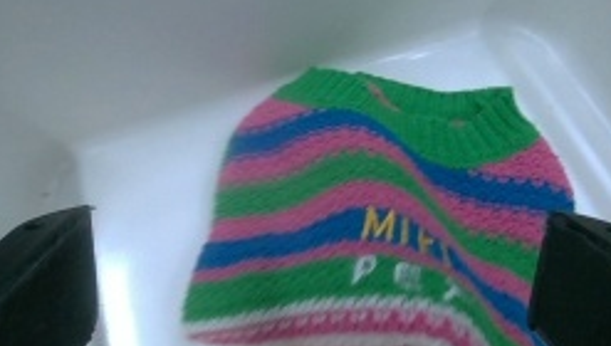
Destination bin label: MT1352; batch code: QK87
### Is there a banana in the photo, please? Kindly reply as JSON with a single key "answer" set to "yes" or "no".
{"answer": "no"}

### Is the striped knit garment at pixel 379,223 less than 38cm away from where the picture was taken?
Yep

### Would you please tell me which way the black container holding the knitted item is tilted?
The container holding the knitted item is actually white, not black.

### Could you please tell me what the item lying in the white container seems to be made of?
Knitted yarn

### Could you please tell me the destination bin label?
MT1352

